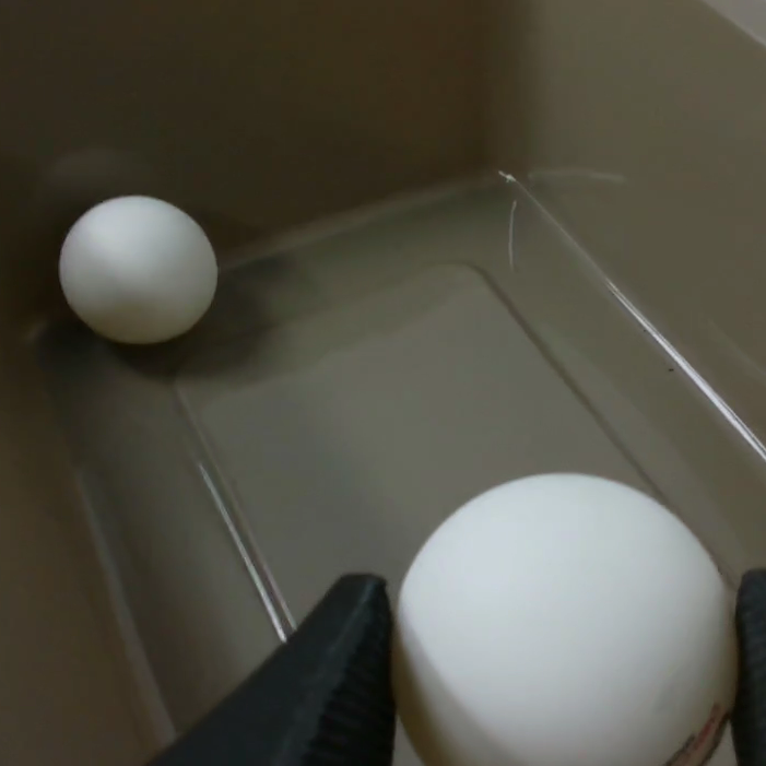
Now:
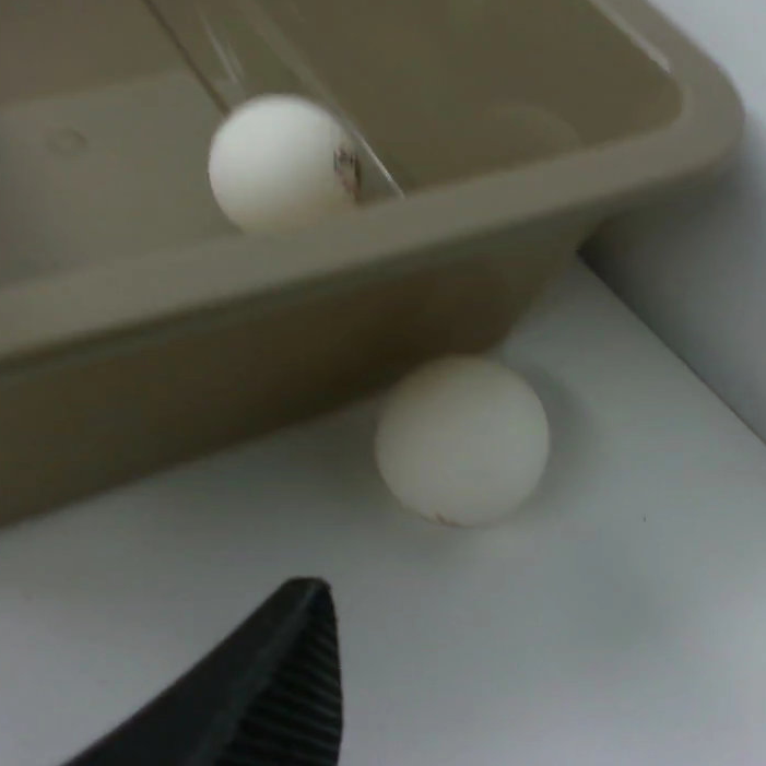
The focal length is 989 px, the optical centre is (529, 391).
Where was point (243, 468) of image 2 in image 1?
out of view
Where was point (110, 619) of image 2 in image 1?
out of view
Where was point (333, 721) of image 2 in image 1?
on the gripper
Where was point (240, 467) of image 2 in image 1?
out of view
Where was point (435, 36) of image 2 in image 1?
out of view
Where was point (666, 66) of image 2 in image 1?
out of view
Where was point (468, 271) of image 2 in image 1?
out of view
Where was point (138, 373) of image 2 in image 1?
out of view
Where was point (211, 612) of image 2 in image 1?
out of view
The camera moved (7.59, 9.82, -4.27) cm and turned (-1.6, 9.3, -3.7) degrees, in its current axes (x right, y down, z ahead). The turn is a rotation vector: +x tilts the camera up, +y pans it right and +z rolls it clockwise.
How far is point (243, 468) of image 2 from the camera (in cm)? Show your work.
In image 1: out of view, so can't triangulate
Depth ≈ 24.0 cm
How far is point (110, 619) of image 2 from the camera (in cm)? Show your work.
In image 1: out of view, so can't triangulate
Depth ≈ 20.8 cm
